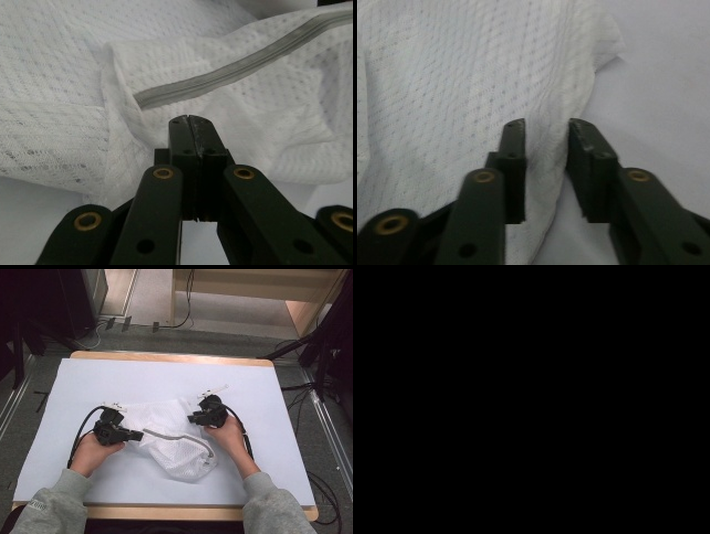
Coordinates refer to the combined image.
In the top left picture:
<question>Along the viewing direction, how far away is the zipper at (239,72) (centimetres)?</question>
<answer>~20.3 cm</answer>
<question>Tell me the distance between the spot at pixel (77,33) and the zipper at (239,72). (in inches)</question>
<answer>~5.1 in</answer>
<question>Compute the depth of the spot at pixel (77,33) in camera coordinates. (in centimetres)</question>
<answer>~15.6 cm</answer>
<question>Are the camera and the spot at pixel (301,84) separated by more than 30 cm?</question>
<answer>nope</answer>
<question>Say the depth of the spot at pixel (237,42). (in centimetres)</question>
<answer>~20.8 cm</answer>
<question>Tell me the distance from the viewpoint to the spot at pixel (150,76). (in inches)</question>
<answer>~6.7 in</answer>
